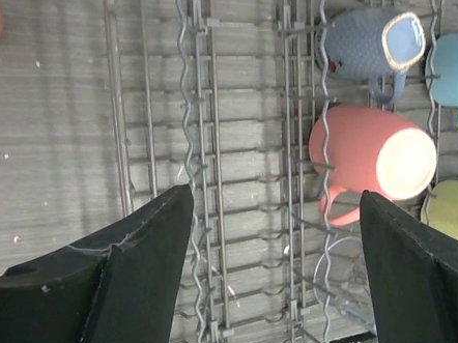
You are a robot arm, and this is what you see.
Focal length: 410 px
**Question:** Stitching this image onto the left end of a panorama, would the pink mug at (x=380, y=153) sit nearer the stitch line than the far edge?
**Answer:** Yes

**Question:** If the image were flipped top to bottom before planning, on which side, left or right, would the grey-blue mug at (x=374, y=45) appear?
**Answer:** Right

